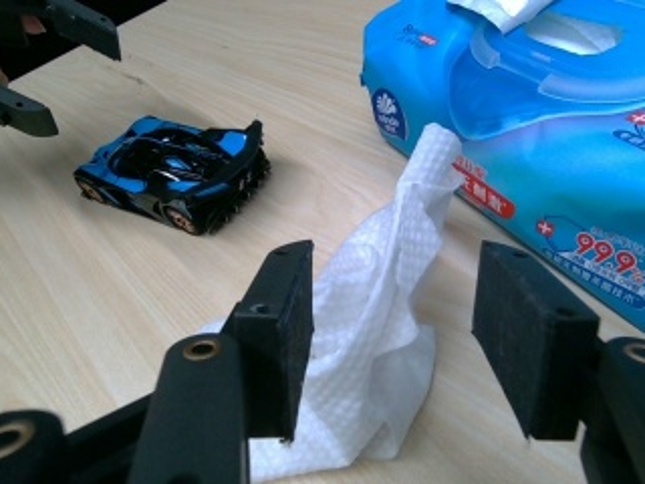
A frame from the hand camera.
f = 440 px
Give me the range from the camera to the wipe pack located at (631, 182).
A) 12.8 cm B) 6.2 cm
A
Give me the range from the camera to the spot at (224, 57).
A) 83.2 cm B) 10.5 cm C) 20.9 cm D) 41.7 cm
D
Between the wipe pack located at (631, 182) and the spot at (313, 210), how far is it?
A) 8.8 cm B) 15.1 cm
B
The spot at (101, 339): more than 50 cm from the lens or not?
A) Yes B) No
B
